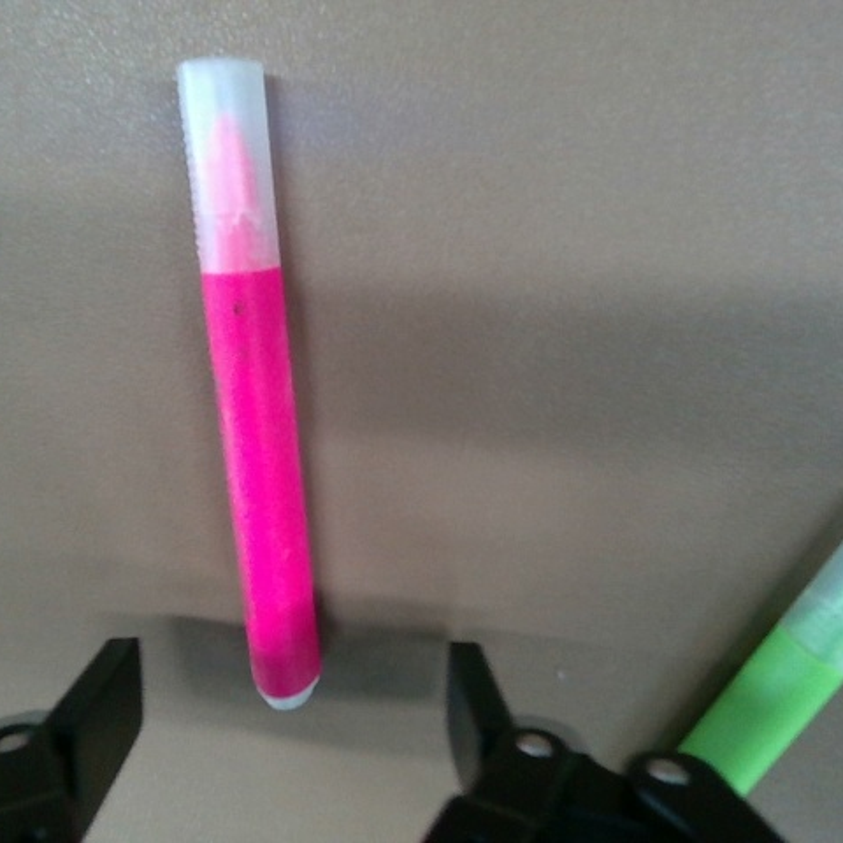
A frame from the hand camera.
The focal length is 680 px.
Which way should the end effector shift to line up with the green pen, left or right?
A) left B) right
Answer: B)
